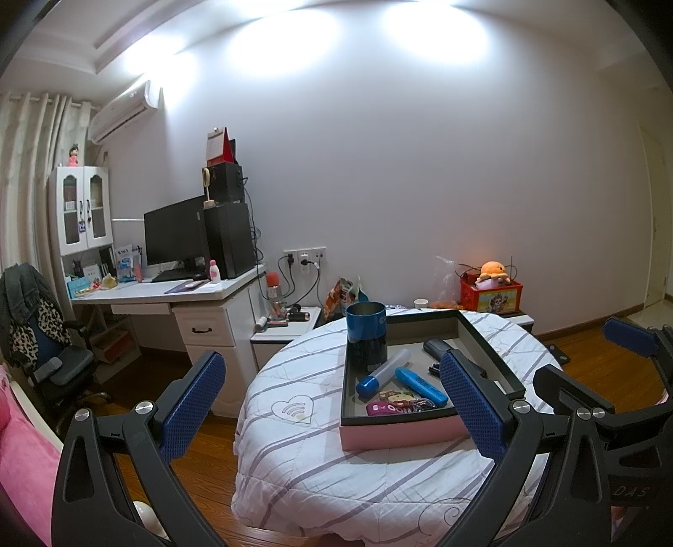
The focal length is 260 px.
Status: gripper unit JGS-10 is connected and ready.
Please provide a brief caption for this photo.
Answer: A robot gripper above a box in a room
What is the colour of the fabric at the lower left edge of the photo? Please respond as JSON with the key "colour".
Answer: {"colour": "pink"}
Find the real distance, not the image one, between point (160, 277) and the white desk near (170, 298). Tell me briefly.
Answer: Around 46.6 centimetres.
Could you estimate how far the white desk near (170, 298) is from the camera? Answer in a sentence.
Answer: Its depth is about 98.0 centimetres.
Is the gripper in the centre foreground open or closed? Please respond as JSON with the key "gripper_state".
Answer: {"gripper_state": "open"}
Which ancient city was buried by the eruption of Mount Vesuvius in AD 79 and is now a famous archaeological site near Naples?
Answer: Pompeii
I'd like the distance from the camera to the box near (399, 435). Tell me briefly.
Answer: Around 23.7 centimetres.
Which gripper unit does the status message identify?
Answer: The status message identifies gripper unit JGS-10.
